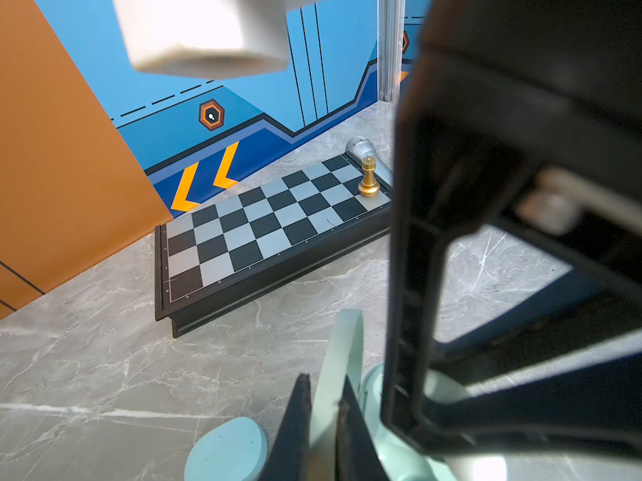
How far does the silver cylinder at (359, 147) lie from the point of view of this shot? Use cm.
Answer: 44.3 centimeters.
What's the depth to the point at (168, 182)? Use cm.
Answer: 45.7 centimeters.
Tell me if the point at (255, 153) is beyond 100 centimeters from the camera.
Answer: Nope.
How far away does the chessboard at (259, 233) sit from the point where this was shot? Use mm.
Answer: 348 millimeters.
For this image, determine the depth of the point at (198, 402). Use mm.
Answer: 259 millimeters.
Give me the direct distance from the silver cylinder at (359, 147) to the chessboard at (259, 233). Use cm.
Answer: 21.8 centimeters.
